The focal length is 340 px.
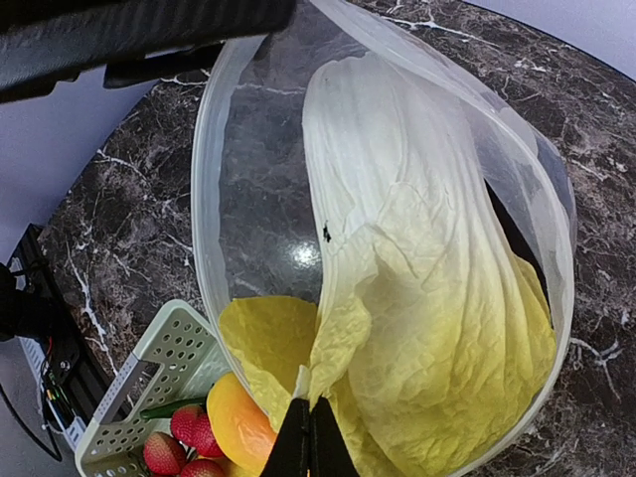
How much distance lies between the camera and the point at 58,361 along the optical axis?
1.139 feet

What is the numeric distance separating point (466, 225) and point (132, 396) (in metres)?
0.286

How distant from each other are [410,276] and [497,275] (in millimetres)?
29

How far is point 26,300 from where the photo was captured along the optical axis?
1.088 ft

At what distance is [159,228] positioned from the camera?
0.382 m

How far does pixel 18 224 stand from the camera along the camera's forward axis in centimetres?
46.4

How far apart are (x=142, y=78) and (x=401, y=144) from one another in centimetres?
11.5

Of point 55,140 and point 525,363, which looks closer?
point 525,363

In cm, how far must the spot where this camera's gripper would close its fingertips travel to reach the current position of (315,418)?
1.6

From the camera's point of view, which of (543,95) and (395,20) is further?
(395,20)

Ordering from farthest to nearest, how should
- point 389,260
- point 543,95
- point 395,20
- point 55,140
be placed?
point 55,140 → point 395,20 → point 543,95 → point 389,260

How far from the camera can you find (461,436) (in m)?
0.091

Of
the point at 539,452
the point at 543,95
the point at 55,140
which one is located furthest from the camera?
the point at 55,140

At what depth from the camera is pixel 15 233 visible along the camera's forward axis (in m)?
0.468

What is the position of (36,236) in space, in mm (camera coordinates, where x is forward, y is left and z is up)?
(469, 482, 6)

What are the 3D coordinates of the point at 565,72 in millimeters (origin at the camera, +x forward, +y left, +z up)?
(312, -328, 214)

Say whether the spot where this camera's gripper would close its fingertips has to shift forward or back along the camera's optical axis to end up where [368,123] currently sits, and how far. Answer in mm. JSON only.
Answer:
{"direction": "forward", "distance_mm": 28}

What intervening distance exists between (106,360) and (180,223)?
190mm

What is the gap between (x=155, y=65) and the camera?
0.417ft

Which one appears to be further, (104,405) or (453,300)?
(104,405)

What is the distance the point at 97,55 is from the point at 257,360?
0.320ft

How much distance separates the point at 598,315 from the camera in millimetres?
225

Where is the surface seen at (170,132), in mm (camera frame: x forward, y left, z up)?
(438, 195, 151)

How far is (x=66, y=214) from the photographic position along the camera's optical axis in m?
0.453

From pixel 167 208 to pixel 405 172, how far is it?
343mm

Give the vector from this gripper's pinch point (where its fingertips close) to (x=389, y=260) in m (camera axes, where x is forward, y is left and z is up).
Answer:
(0.018, -0.026, 0.045)

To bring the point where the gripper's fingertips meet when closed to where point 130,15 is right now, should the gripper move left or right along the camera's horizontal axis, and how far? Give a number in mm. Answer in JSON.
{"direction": "left", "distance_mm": 31}
